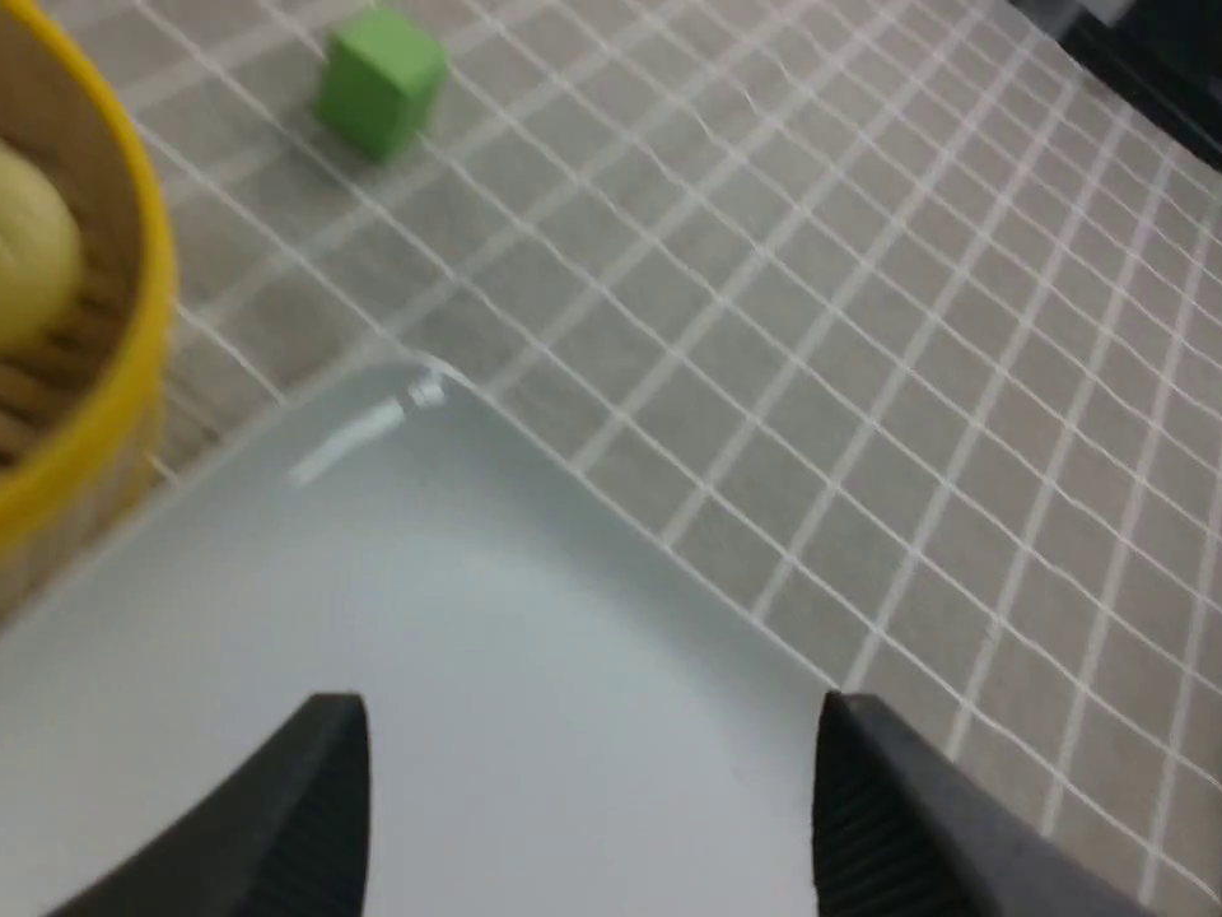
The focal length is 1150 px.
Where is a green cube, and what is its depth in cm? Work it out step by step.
Pixel: (385, 59)
Opposite edges: (330, 48), (428, 117)
Size in the image = √((428 - 330)² + (117 - 48)²) = 120 px
Real size ≈ 4.2 cm
Distance = focal length × real size / size in the image = 1150 × 4.2 / 120 = 40.2 cm
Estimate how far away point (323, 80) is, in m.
0.396
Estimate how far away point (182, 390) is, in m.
0.326
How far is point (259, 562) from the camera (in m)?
0.311
